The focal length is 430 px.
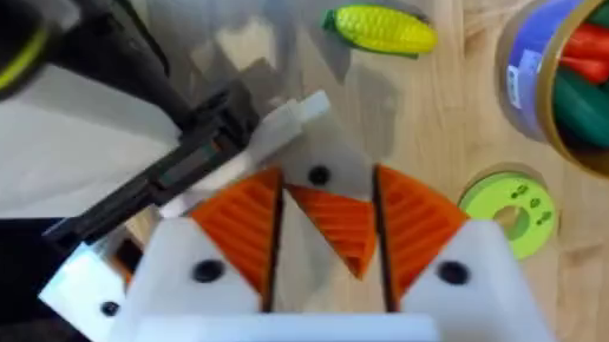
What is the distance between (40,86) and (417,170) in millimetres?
327

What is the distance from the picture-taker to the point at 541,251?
1.400 ft

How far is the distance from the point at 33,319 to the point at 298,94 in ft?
4.957

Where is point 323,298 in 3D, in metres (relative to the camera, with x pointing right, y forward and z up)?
(0.020, 0.443, -0.130)

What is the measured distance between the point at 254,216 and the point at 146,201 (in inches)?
2.34

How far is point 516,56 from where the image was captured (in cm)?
31.4

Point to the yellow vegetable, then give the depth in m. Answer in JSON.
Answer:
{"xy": [380, 30], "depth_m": 0.318}

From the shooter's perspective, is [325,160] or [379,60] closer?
[325,160]

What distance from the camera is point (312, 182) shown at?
0.199 m

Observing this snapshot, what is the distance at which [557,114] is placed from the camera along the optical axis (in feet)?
1.024

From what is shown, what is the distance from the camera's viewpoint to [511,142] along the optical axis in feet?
1.261

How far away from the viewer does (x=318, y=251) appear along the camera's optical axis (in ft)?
1.389

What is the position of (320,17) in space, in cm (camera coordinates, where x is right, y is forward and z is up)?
(1.3, 34.4, 12.4)

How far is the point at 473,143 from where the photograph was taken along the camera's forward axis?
38.4 centimetres

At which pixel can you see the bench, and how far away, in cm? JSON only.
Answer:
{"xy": [470, 130], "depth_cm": 38.0}

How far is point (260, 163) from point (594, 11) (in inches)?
9.96

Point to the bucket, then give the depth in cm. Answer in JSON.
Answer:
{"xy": [528, 71], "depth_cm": 29.4}

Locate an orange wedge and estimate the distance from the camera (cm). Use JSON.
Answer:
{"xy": [336, 230], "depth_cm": 21.6}

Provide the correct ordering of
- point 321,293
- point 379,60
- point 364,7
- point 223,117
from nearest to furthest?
point 223,117 → point 364,7 → point 379,60 → point 321,293

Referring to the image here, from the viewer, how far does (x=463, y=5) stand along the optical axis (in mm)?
342

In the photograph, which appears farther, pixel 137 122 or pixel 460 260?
pixel 137 122
